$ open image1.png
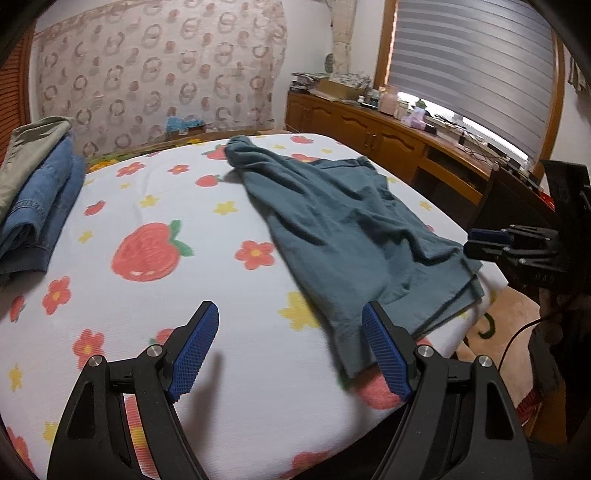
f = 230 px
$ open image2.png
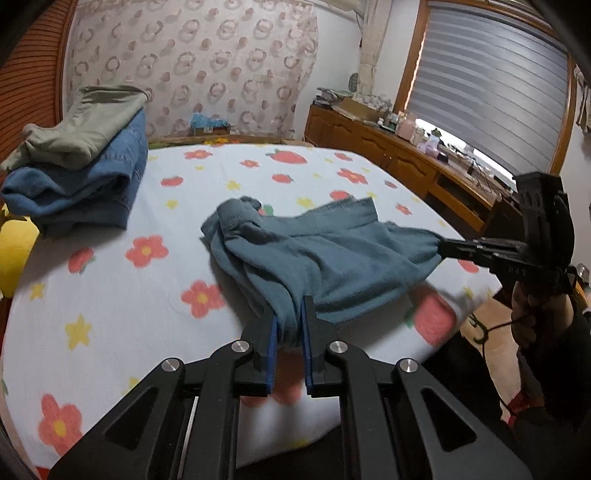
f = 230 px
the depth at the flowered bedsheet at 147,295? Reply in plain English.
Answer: About 15.0 centimeters.
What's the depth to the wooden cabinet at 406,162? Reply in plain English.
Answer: Roughly 130.9 centimeters.
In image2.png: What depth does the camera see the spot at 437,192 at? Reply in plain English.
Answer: I'd estimate 115.8 centimeters.
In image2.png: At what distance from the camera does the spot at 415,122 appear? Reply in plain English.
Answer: Roughly 143.8 centimeters.
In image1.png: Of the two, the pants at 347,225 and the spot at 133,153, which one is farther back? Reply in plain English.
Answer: Farther: the spot at 133,153
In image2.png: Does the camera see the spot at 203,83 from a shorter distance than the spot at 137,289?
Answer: No
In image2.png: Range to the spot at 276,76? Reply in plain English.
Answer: The camera is 163.0 centimeters from the spot at 276,76.
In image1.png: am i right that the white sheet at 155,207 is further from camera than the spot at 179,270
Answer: Yes
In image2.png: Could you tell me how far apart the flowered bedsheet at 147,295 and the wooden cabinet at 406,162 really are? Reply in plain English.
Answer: Just about 158.2 centimeters.
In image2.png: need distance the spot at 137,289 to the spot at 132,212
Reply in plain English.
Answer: I'd say 11.7 centimeters.
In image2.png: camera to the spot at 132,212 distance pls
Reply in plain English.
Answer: Looks like 21.7 centimeters.
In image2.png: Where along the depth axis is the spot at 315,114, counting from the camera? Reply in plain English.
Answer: Estimated at 195.3 centimeters.
